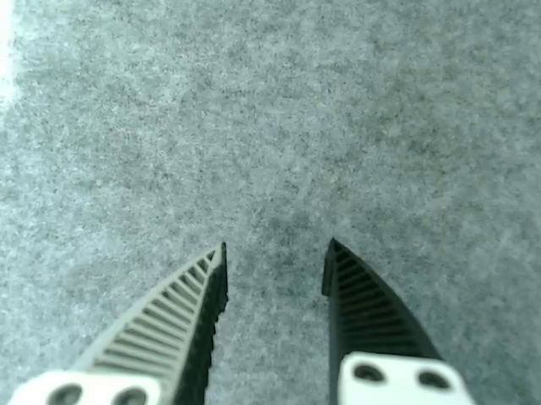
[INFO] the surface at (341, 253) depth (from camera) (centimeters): 12.1
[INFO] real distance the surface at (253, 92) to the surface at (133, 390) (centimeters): 12.8
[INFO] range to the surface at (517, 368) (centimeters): 15.9
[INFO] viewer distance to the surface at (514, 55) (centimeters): 17.3
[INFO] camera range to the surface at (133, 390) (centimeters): 7.2
